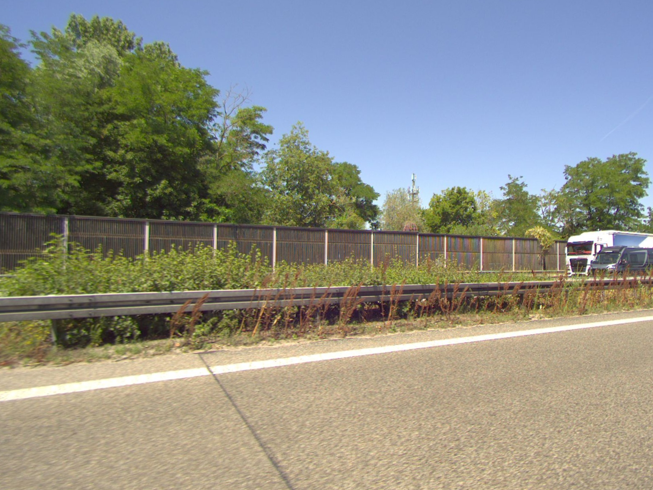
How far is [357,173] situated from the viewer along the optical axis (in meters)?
41.1

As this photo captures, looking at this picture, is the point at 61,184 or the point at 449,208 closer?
the point at 61,184

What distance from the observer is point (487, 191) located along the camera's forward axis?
154 feet

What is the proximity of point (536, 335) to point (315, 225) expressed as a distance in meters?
24.5

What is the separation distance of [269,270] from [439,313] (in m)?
3.62

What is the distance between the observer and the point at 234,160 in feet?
115

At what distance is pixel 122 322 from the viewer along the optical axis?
617 centimetres

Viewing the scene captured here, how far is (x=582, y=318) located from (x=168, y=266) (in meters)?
8.26

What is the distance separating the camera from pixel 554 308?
954 centimetres

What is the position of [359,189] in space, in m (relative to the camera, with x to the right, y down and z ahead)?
(3.14, -5.06, 39.55)

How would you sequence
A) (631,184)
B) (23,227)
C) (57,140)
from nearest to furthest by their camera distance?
1. (23,227)
2. (57,140)
3. (631,184)

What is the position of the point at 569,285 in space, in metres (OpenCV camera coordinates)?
(6.35, 1.01, 10.42)

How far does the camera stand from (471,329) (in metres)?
7.20

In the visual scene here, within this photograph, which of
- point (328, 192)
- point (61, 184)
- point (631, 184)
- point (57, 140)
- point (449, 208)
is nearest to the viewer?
point (57, 140)

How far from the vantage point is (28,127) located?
80.4ft

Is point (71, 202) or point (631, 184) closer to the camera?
point (71, 202)

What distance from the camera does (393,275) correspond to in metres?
8.69

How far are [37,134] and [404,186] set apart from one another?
2955 centimetres

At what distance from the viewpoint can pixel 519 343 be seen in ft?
20.3

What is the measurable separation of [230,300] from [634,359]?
594 centimetres

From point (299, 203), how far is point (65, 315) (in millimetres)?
28074

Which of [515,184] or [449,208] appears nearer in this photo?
[449,208]

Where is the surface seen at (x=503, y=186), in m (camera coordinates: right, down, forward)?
(23.03, -7.30, 52.47)
